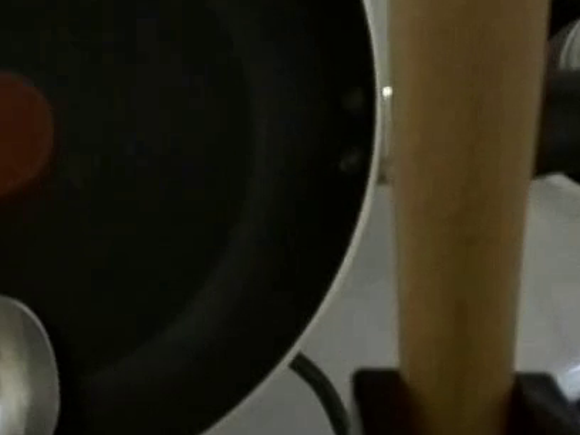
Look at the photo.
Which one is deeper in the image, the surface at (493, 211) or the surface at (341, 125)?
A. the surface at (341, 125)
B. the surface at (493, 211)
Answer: A
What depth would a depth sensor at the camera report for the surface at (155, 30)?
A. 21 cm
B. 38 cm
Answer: B
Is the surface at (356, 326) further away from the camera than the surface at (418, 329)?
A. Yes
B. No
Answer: A
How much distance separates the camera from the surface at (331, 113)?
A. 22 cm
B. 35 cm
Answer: B
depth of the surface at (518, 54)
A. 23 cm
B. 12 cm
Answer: B
